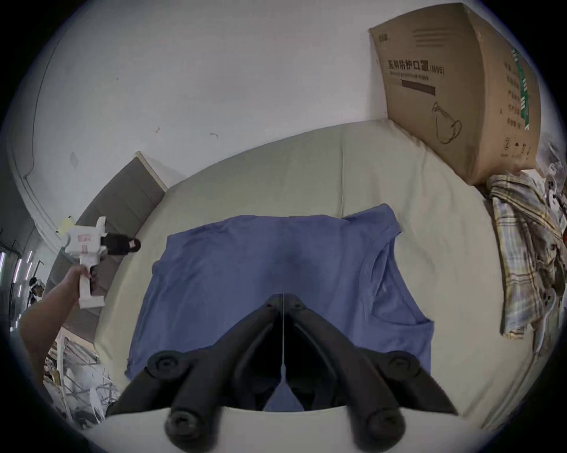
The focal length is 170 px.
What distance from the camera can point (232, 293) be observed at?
0.956 ft

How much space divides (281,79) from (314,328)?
87.8 cm

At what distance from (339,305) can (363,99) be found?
0.882 m

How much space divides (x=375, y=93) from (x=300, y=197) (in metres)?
0.718

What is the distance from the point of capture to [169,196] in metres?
0.891

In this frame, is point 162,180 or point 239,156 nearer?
point 239,156

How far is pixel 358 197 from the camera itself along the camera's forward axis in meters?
0.349

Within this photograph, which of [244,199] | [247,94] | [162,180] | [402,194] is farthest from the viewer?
[162,180]

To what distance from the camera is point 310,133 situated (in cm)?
72.4

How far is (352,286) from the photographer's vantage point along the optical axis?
0.229 metres

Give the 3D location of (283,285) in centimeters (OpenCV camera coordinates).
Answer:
(0.1, 9.9, 26.9)

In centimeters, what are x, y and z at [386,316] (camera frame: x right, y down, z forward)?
(14.5, 12.7, 18.5)

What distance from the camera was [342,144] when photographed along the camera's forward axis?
0.545m

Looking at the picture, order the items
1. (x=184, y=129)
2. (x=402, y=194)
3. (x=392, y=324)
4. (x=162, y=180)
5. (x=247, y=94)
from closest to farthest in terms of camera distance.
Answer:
(x=392, y=324)
(x=402, y=194)
(x=247, y=94)
(x=184, y=129)
(x=162, y=180)

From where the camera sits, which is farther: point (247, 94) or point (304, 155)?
point (247, 94)

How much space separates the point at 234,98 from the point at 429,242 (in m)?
0.926

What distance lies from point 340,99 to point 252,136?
0.486 meters

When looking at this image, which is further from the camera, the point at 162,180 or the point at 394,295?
the point at 162,180

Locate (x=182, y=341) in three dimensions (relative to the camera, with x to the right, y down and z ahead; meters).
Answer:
(-0.203, 0.232, 0.247)

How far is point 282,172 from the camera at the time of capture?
53.3 cm

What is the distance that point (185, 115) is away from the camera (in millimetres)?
689

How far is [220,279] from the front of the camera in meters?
0.325

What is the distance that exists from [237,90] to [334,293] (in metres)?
0.894
